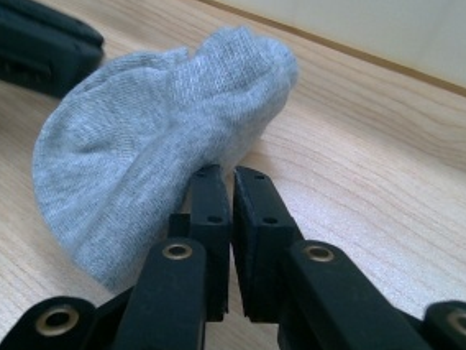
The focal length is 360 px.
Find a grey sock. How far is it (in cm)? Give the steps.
Position in the image: (171, 112)
Opposite edges: (57, 237), (240, 28)
Size in pixels = sqrt((240 - 57)**2 + (237 - 28)**2) = 278 px
True size ~ 7.2 cm
Distance from the camera = focal length * true size / size in pixels = 360 * 7.2 / 278 = 9.3 cm
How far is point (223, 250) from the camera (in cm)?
7.3
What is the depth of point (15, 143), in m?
0.15
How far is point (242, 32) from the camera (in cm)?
8.9
